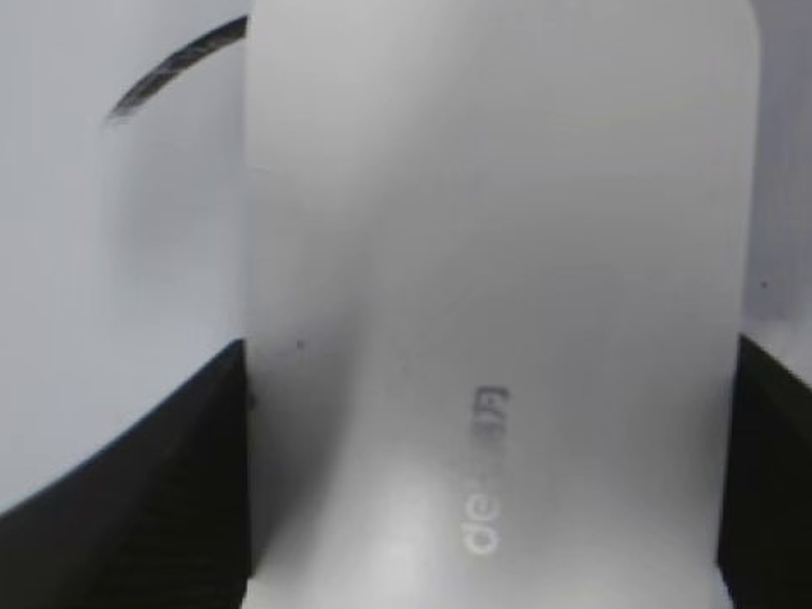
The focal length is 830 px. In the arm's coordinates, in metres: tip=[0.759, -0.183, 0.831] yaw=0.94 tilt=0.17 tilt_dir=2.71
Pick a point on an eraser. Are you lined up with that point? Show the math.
Eraser: pixel (497, 215)
Going straight down, the gripper lands at: (483, 391)
Offset right in the picture ≈ 0.002 m
Offset up in the picture ≈ 0.028 m
Picture right, in the arm's axes = (cos(yaw), sin(yaw)) = (cos(0.94), sin(0.94)) = (0.590, 0.808)
Picture up, in the arm's axes = (-sin(yaw), cos(yaw)) = (-0.808, 0.590)
Move = offset right × picture right + offset up × picture up = 0.002 × (0.590, 0.808) + 0.028 × (-0.808, 0.590) = (-0.021, 0.018) m
Target = tip + move = (0.759, -0.183) + (-0.021, 0.018) = (0.738, -0.165) m
Length of the move = √((-0.021)² + 0.018²) = 0.028 m
Lined up (within 0.02 m)? 0.028 ≥ 0.02, so no
